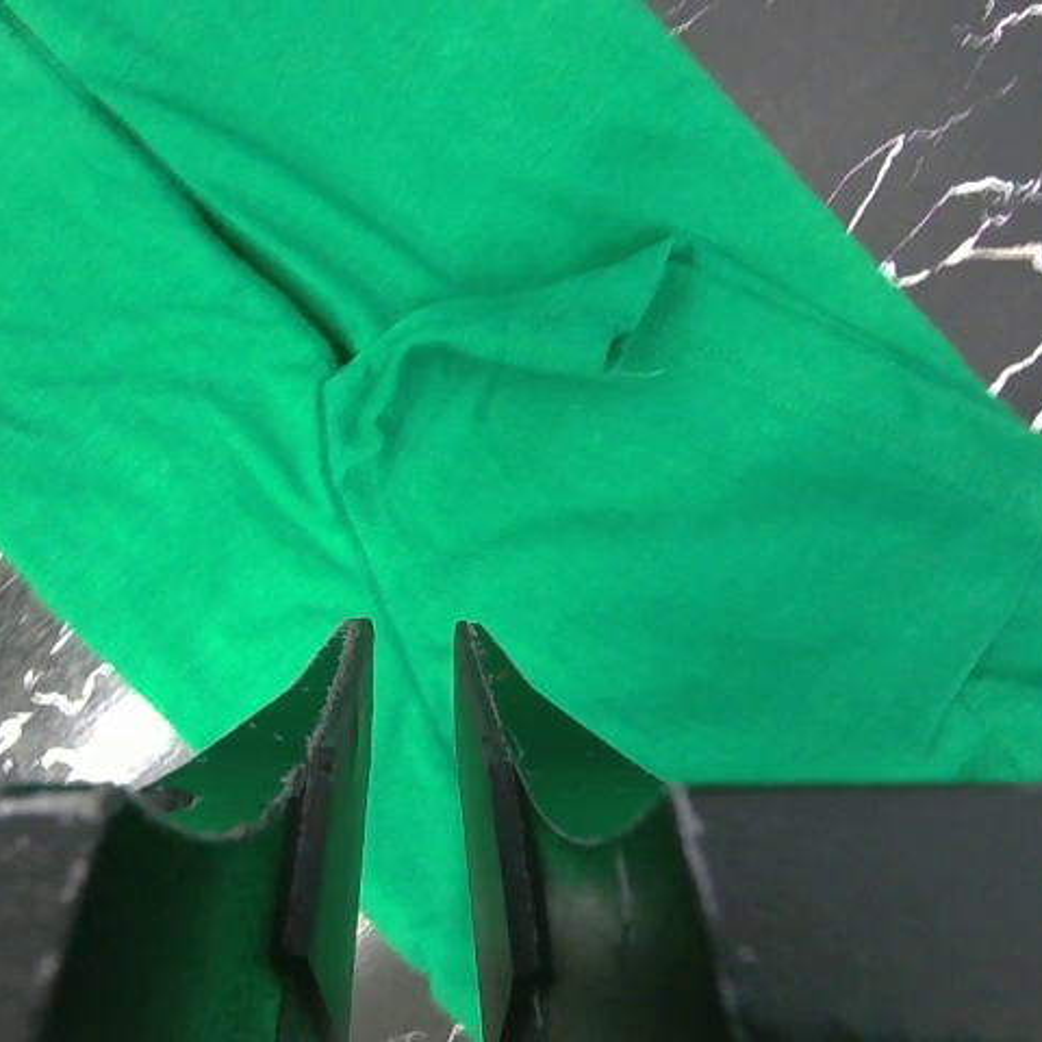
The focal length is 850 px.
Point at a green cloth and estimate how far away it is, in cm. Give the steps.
Location: (289, 320)
Endpoints: (130, 680), (717, 91)
Apparent span = sqrt((717 - 130)**2 + (680 - 91)**2) = 832 px
Actual span ~ 21.5 cm
Distance from the camera = focal length * actual span / apparent span = 850 * 21.5 / 832 = 22.0 cm
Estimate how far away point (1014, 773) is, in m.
0.229
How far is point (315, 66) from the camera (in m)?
0.207
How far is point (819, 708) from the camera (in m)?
0.231
